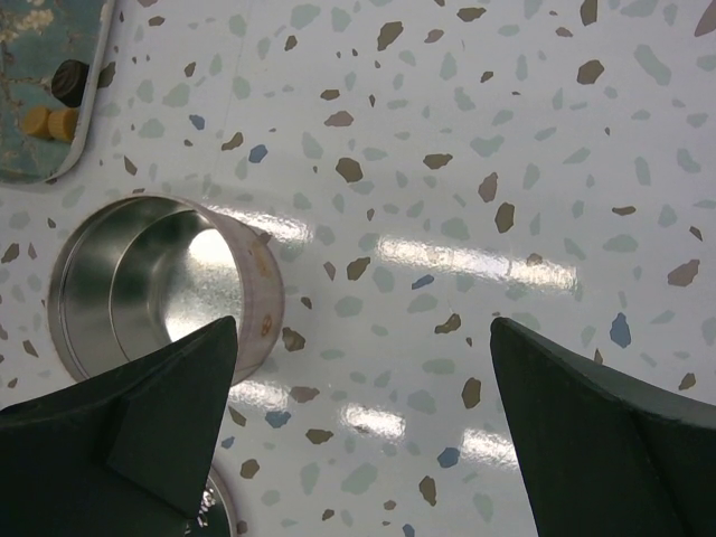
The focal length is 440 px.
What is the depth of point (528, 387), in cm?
11.4
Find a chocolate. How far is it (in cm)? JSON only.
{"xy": [71, 75], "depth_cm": 33.2}
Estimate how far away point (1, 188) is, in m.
0.358
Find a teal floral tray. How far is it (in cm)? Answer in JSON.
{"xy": [43, 33], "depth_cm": 35.4}
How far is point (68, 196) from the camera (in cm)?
34.8
